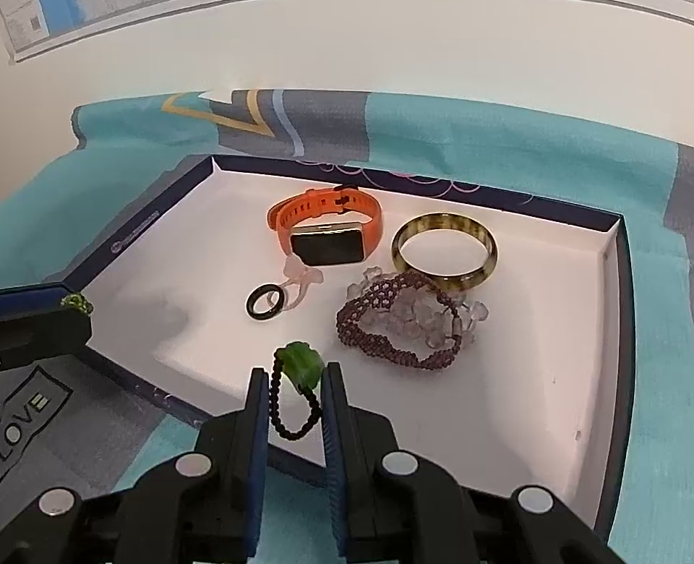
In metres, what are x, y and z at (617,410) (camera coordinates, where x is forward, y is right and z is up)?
(0.150, 0.111, -0.052)

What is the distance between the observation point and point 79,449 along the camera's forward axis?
181 millimetres

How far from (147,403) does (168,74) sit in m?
0.382

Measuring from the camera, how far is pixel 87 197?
377mm

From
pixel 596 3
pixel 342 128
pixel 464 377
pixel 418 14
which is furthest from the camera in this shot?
pixel 342 128

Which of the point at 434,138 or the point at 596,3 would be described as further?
the point at 434,138

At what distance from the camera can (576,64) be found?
263 millimetres

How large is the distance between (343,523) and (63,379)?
8.55 inches

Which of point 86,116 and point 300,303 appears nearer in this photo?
point 300,303

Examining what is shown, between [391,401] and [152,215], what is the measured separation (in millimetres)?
210

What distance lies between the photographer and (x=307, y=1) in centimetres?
31.6

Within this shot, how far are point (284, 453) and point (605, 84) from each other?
31.6 centimetres

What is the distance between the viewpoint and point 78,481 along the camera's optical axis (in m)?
0.168

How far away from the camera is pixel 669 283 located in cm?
21.3

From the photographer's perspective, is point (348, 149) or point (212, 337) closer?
point (212, 337)

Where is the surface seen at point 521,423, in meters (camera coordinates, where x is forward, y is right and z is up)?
(0.175, 0.077, -0.060)

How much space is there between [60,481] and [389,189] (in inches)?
10.08

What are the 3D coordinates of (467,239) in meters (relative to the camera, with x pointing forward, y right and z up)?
(0.265, 0.074, 0.025)

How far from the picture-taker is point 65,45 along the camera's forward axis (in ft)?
1.491

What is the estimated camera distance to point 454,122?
32.1cm

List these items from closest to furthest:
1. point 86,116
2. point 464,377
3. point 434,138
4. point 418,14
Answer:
point 464,377 → point 418,14 → point 434,138 → point 86,116

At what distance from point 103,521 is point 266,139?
15.49 inches

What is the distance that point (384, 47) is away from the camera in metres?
0.321
